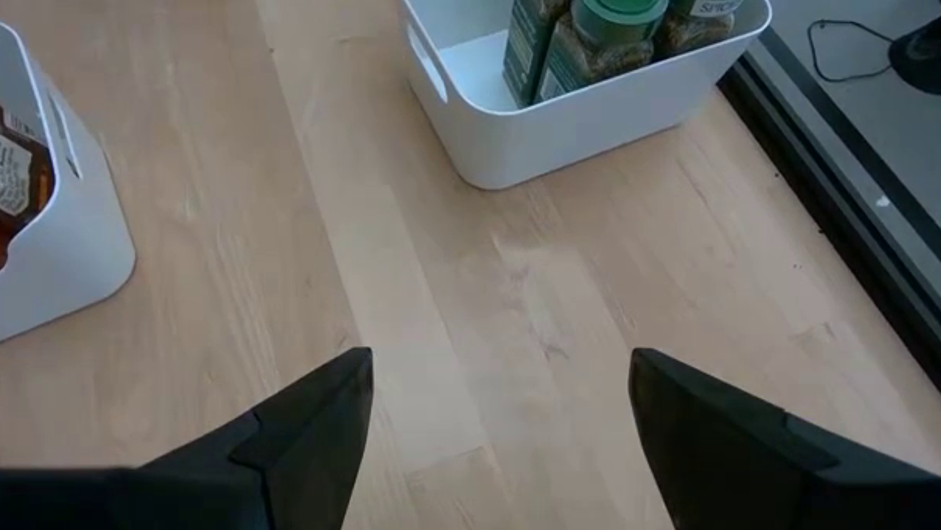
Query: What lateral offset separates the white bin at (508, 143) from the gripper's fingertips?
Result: For the white bin at (508, 143): 0.7 inches right.
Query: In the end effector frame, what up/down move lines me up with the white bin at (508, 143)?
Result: I'd say 1.2 inches up.
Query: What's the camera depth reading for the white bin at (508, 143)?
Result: Looks like 10.6 inches.
